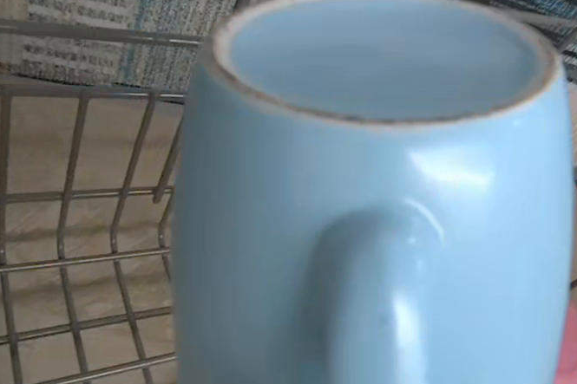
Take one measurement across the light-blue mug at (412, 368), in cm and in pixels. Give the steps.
Real size: about 6.4 cm
Edge pixels: (179, 353), (552, 377)
Size in the image = sqrt((552 - 179)^2 + (377 - 353)^2) = 374 px
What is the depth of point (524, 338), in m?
0.092
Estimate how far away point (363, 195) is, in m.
0.077
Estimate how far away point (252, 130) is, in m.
0.083
